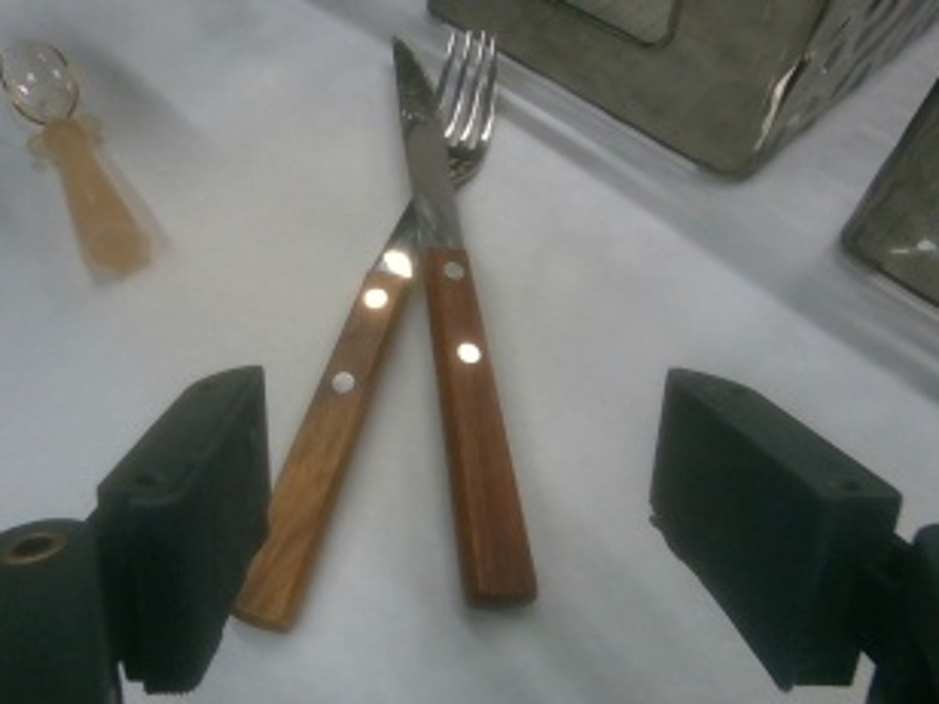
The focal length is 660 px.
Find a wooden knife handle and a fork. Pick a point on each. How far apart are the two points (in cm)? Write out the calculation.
Wooden knife handle: at (498, 574), depth ≈ 14.2 cm
Fork: at (306, 495), depth ≈ 15.7 cm
Offset across the image ≈ 4.6 cm
Depth offset = 15.7 - 14.2 = 1.5 cm
Total distance = √(offset across the image² + depth offset²) = √(4.6² + 1.5²) = 4.8 cm
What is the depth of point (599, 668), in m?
0.141
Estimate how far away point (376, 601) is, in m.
0.154
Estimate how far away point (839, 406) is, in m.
0.164
